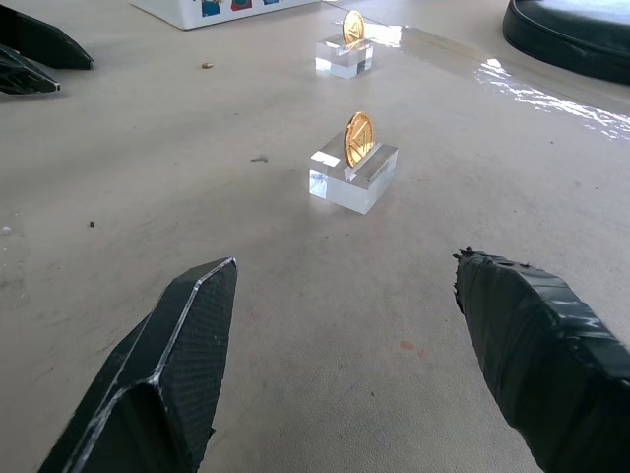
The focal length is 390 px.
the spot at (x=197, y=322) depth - 74 mm
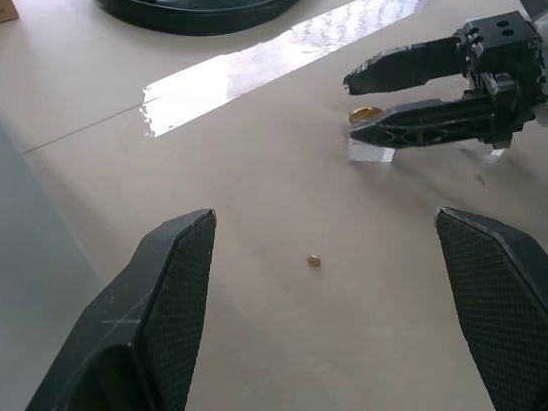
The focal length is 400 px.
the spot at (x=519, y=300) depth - 65 mm
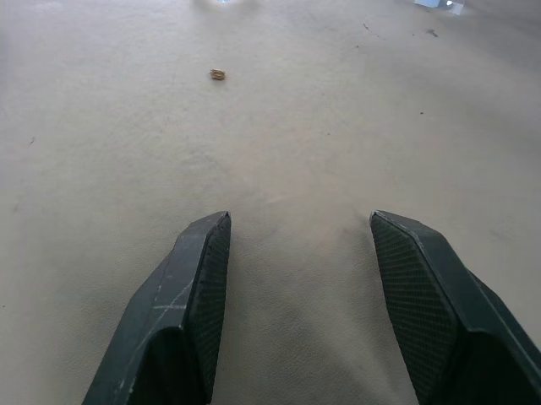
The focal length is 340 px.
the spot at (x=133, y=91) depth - 149 mm
